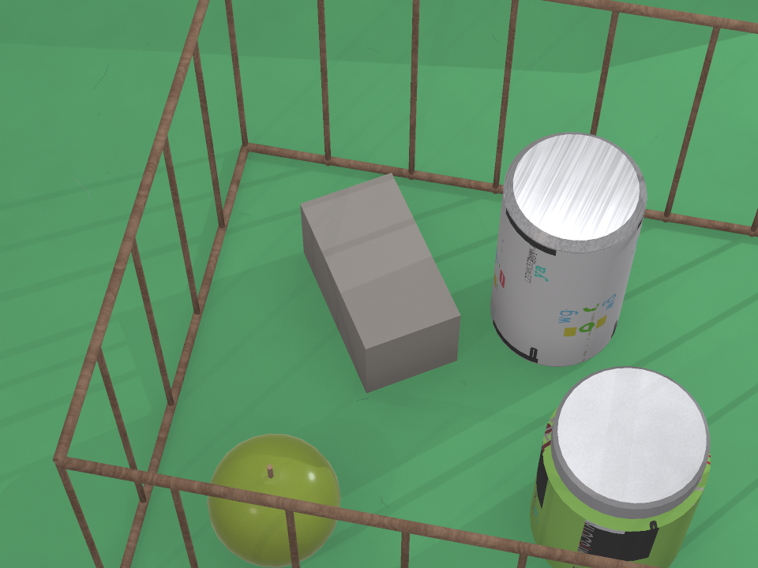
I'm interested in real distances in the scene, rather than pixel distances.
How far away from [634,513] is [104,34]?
436mm

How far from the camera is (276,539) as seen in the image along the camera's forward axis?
2.646ft

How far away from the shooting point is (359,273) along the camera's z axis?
0.87 metres

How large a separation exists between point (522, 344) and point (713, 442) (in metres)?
0.11

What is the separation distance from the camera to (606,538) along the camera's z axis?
30.69 inches

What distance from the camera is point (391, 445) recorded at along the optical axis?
880mm

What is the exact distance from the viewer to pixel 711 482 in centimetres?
87.0

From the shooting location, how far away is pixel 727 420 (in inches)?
34.89

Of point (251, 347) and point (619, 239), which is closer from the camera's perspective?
point (619, 239)

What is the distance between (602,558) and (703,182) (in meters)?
0.34

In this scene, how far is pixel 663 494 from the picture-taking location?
0.76m

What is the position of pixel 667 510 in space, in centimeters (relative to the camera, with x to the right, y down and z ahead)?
(12.5, 9.8, 76.4)

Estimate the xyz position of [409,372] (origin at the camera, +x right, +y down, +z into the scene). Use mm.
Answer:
(15, 45, 893)

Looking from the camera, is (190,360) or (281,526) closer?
(281,526)

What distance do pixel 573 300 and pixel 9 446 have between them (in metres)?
0.29

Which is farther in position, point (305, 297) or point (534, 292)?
point (305, 297)

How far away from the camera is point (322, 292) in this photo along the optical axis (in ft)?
3.02
